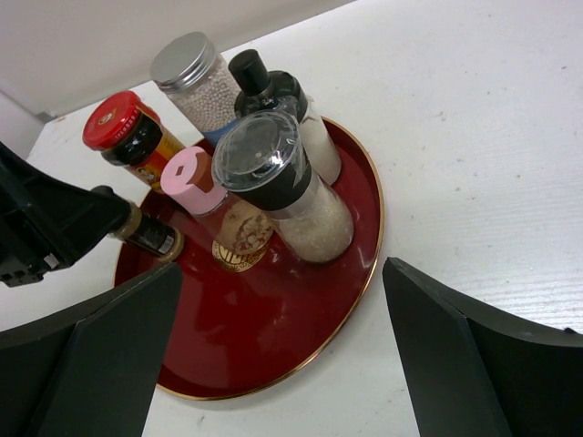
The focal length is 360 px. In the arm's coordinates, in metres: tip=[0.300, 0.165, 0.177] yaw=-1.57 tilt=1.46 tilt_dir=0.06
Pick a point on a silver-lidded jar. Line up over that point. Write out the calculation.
Silver-lidded jar: pixel (189, 70)
Spot straight below the gripper: (378, 349)
Error right in the picture: about -0.082 m
Error up in the picture: about 0.184 m
Picture right, in the arm's axes = (cos(yaw), sin(yaw)) = (cos(-1.57), sin(-1.57)) = (0.001, -1.000)
Picture up, in the arm's axes = (-sin(yaw), cos(yaw)) = (1.000, 0.001)
Move = error right * picture right + error up * picture up = -0.082 * (0.001, -1.000) + 0.184 * (1.000, 0.001) = (0.184, 0.082) m
Target = tip + move = (0.300, 0.165) + (0.184, 0.082) = (0.484, 0.247) m
Distance to move = sqrt(0.184^2 + 0.082^2) = 0.201 m
Lined up already (within 0.02 m)? 0.201 >= 0.02, so no
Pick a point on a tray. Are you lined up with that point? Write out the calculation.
Tray: pixel (258, 314)
Spot straight below the gripper: (378, 349)
Error right in the picture: about -0.101 m
Error up in the picture: about 0.040 m
Picture right, in the arm's axes = (cos(yaw), sin(yaw)) = (cos(-1.57), sin(-1.57)) = (0.001, -1.000)
Picture up, in the arm's axes = (-sin(yaw), cos(yaw)) = (1.000, 0.001)
Move = error right * picture right + error up * picture up = -0.101 * (0.001, -1.000) + 0.040 * (1.000, 0.001) = (0.040, 0.101) m
Target = tip + move = (0.300, 0.165) + (0.040, 0.101) = (0.340, 0.266) m
Distance to move = sqrt(0.040^2 + 0.101^2) = 0.109 m
Lined up (within 0.02 m)? 0.109 >= 0.02, so no
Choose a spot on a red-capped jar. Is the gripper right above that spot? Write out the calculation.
Red-capped jar: pixel (124, 129)
Spot straight below the gripper: (378, 349)
Error right in the picture: about -0.164 m
Error up in the picture: about 0.174 m
Picture right, in the arm's axes = (cos(yaw), sin(yaw)) = (cos(-1.57), sin(-1.57)) = (0.001, -1.000)
Picture up, in the arm's axes = (-sin(yaw), cos(yaw)) = (1.000, 0.001)
Move = error right * picture right + error up * picture up = -0.164 * (0.001, -1.000) + 0.174 * (1.000, 0.001) = (0.174, 0.164) m
Target = tip + move = (0.300, 0.165) + (0.174, 0.164) = (0.474, 0.329) m
Distance to move = sqrt(0.174^2 + 0.164^2) = 0.239 m
Lined up (within 0.02 m)? 0.239 >= 0.02, so no
